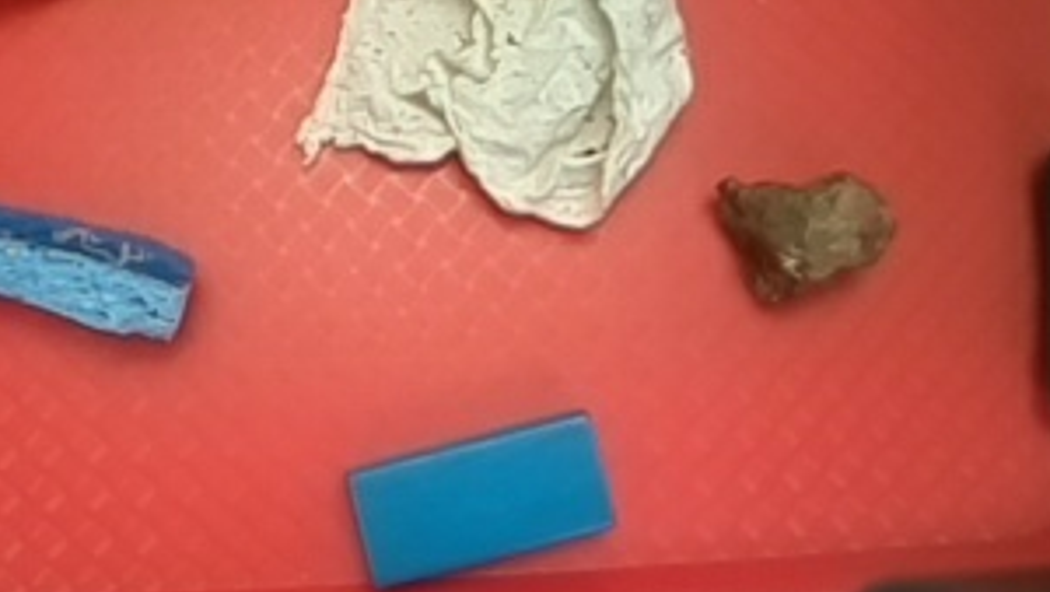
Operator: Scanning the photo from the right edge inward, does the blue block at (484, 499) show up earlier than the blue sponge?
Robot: yes
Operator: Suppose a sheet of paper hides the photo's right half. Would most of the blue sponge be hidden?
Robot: no
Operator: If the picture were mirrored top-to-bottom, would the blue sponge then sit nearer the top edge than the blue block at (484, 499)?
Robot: no
